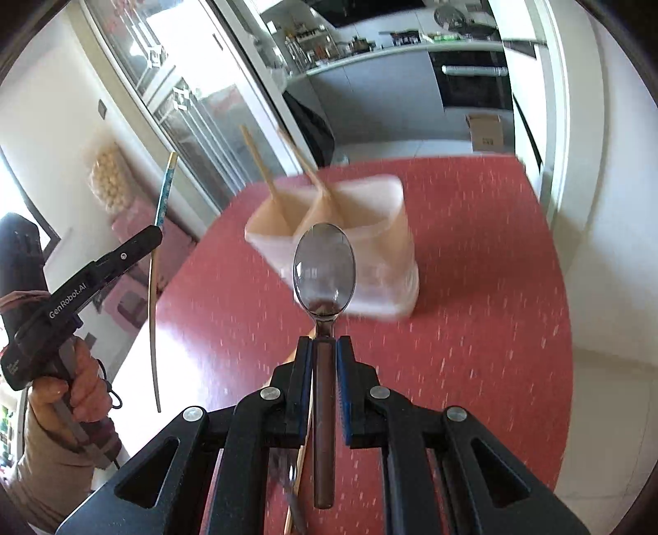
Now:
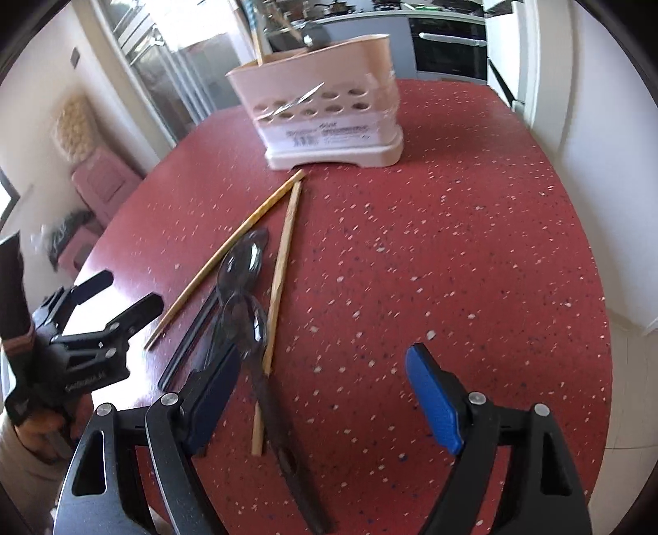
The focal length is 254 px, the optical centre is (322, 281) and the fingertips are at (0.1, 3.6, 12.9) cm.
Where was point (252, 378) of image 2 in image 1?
[286, 494]
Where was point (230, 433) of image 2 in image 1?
[271, 520]
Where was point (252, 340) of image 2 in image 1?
[285, 476]
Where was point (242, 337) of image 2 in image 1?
[279, 472]
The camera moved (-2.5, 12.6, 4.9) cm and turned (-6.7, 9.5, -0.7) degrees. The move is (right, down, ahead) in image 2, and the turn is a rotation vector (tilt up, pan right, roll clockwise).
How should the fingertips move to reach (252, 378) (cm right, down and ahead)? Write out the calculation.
Match in image 1: (286, 494)
Lens distortion: too large to triangulate
Estimated depth: about 14.8 cm
Right of the camera: about -4.4 cm
Down from the camera: about 6.2 cm
Offset = (right, down, depth) - fingertips = (-4.4, 6.2, 14.8) - (0.1, 3.6, 12.9) = (-4.5, 2.6, 1.9) cm
Between the fingers? no
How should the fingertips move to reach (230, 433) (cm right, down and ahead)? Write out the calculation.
Match in image 1: (271, 520)
Lens distortion: too large to triangulate
Estimated depth: about 13.4 cm
Right of the camera: about -5.9 cm
Down from the camera: about 9.8 cm
Offset = (right, down, depth) - fingertips = (-5.9, 9.8, 13.4) - (0.1, 3.6, 12.9) = (-6.0, 6.2, 0.5) cm
Between the fingers? no
